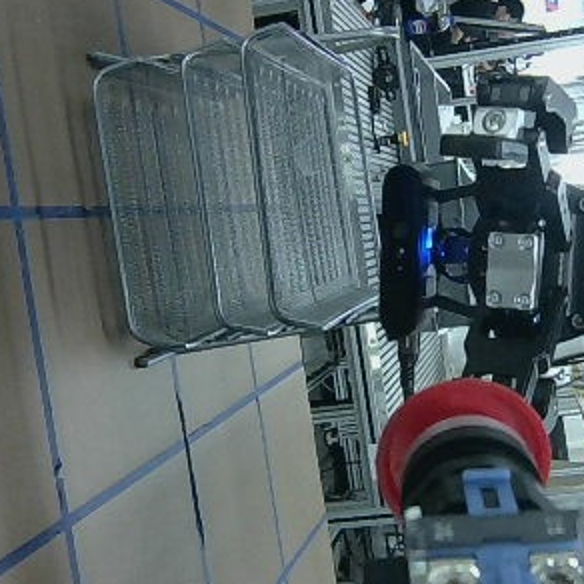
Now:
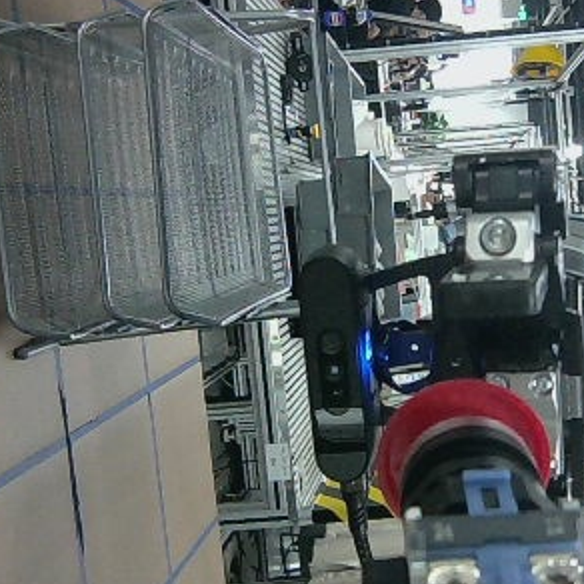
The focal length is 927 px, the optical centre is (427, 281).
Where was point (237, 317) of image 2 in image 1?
[336, 322]
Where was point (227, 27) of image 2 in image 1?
[317, 48]
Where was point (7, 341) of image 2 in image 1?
[129, 351]
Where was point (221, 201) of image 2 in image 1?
[317, 211]
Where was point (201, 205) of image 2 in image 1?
[299, 216]
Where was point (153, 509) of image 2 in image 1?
[265, 507]
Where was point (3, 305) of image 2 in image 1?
[123, 318]
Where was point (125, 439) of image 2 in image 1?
[237, 441]
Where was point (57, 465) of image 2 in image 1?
[177, 465]
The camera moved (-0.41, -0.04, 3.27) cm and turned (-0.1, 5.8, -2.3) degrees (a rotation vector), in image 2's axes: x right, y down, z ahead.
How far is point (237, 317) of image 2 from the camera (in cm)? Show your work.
Match in image 1: (336, 322)
Lens distortion: small
Corrected for the turn = (336, 322) rotated by (0.1, -5.8, 2.3) degrees = (238, 315)
Shift in y = 315 - 317 = -2 px, too small to triangulate
Depth by eye: about 81.5 cm
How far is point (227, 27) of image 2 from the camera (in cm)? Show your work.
Match in image 1: (317, 48)
Lens distortion: small
Corrected for the turn = (317, 48) rotated by (0.1, -5.8, 2.3) degrees = (230, 36)
Shift in y = 36 - 27 = 9 px, too small to triangulate
Depth by eye: about 88.3 cm
